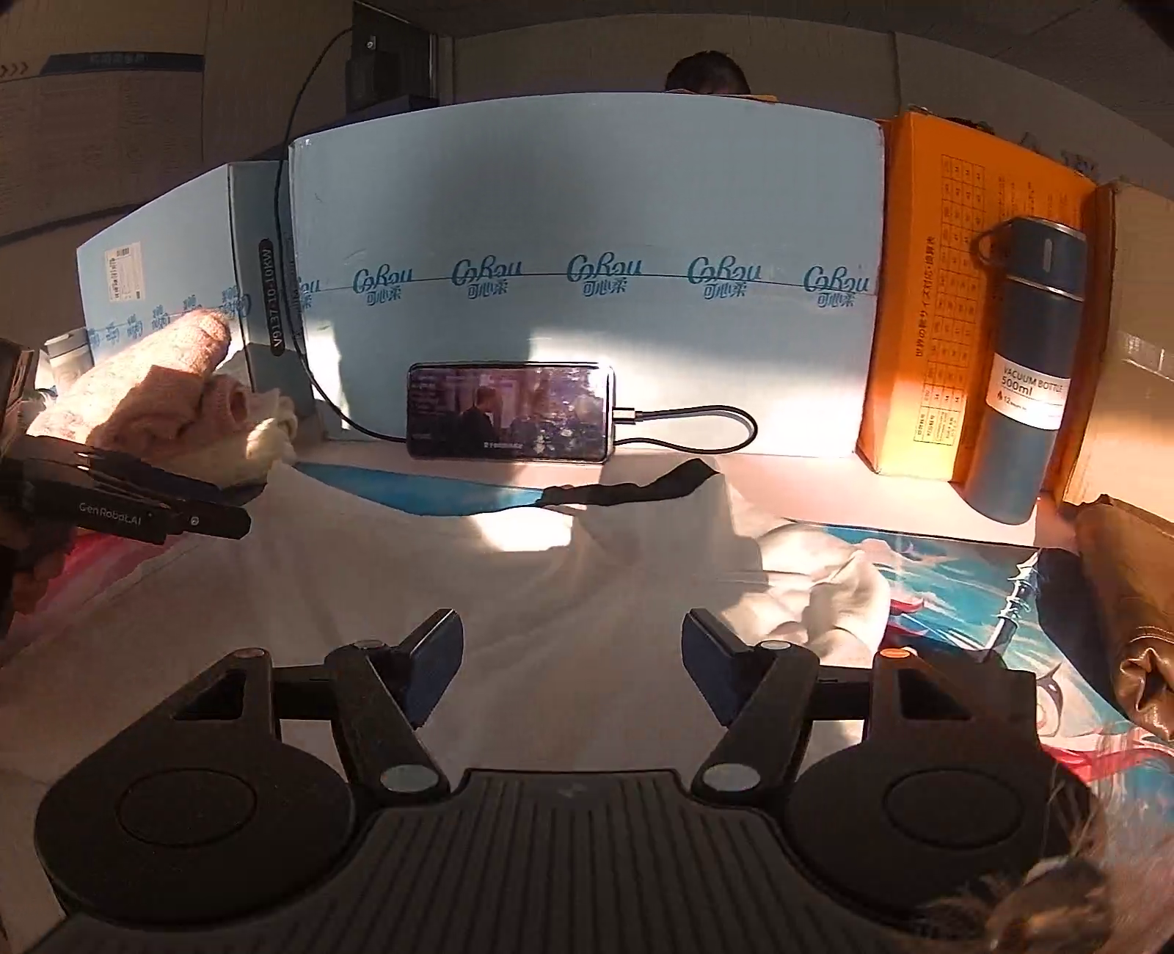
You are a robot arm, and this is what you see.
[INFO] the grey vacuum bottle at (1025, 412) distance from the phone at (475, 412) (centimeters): 42
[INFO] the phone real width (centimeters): 7
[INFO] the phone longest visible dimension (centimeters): 16
